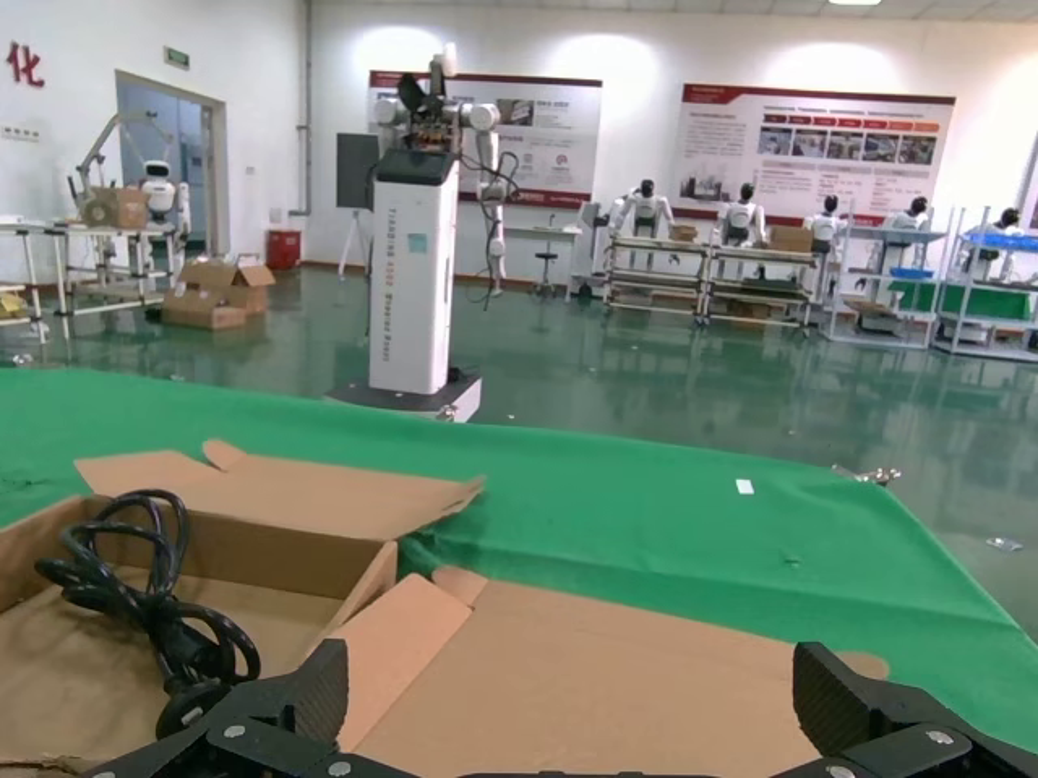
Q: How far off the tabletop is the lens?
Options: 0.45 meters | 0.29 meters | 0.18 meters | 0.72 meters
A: 0.29 meters
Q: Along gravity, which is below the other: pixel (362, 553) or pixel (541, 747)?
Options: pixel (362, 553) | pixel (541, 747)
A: pixel (541, 747)
